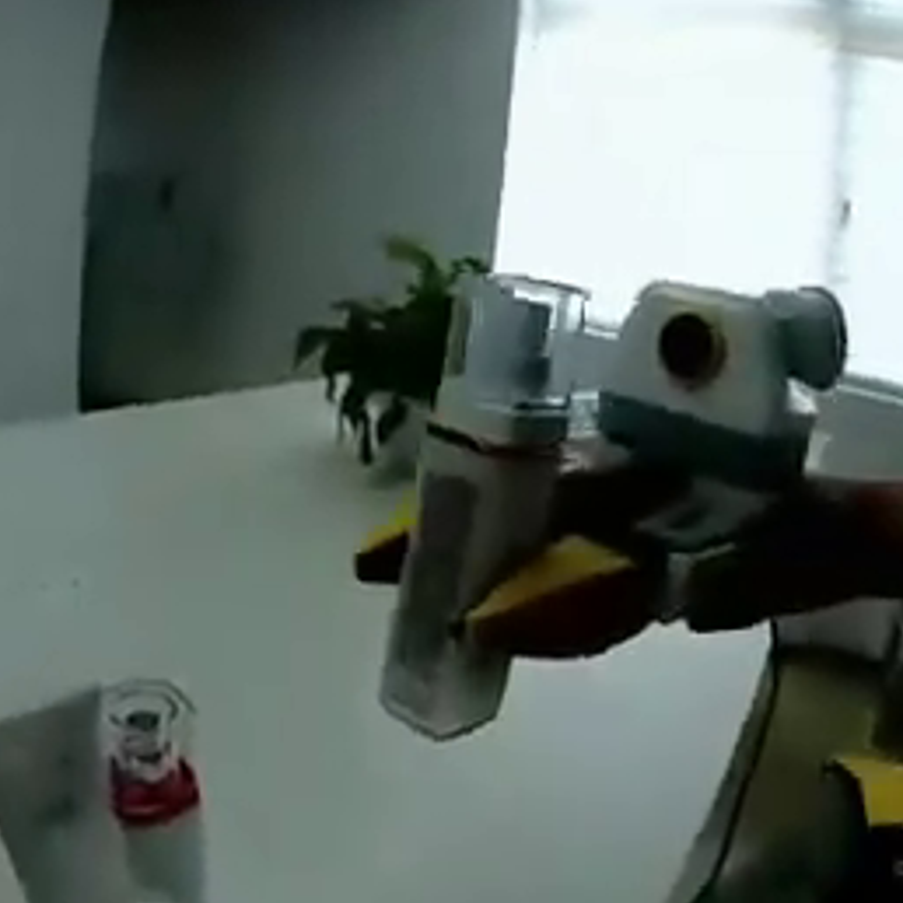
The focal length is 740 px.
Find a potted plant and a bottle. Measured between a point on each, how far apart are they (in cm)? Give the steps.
Potted plant: at (379, 355), depth ≈ 111.1 cm
Bottle: at (495, 432), depth ≈ 16.7 cm
Offset across the image ≈ 12.8 cm
Depth offset = 111.1 − 16.7 = 94.4 cm
Total distance = √(offset across the image² + depth offset²) = √(12.8² + 94.4²) = 95.3 cm
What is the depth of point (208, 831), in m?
0.405
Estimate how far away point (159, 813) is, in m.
0.269
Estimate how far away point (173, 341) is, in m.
3.628
